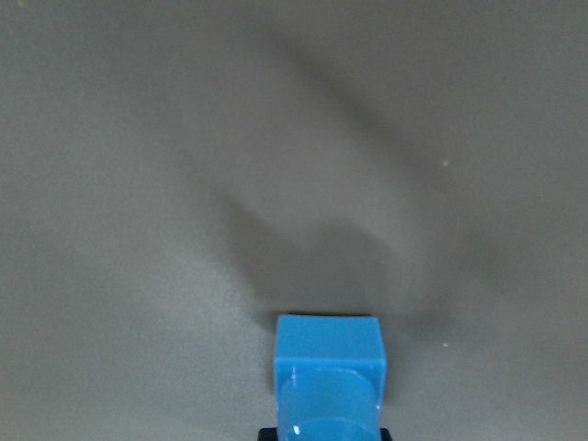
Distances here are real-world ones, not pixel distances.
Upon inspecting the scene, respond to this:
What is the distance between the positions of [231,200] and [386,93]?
0.185 ft

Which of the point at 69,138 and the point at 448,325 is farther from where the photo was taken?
the point at 448,325

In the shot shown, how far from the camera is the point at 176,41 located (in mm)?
114

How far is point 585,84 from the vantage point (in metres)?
0.112

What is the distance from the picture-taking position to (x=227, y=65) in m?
0.115

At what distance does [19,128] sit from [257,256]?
0.083 meters

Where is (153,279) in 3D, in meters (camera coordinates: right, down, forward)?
(-0.051, 0.020, 0.154)

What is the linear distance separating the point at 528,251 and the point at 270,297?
88 mm

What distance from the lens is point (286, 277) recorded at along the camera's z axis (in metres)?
0.149

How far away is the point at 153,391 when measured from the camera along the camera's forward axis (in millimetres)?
183

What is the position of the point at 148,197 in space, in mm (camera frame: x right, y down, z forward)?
(-47, -8, 138)

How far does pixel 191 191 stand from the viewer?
13.5cm

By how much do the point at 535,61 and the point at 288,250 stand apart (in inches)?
3.50

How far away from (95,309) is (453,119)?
0.466 feet

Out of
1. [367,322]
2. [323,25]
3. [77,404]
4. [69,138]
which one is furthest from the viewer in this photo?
[77,404]

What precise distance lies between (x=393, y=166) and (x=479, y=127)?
2.5 cm

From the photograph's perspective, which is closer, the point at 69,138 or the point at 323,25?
the point at 323,25

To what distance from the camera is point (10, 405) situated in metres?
0.194

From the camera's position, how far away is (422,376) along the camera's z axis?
16.8cm

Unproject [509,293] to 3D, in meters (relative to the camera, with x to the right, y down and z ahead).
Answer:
(0.074, 0.024, 0.146)

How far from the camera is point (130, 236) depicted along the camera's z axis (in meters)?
0.146

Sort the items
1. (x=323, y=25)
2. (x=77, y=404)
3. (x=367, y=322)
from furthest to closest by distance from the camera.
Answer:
1. (x=77, y=404)
2. (x=367, y=322)
3. (x=323, y=25)

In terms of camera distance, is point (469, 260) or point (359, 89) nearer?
point (359, 89)
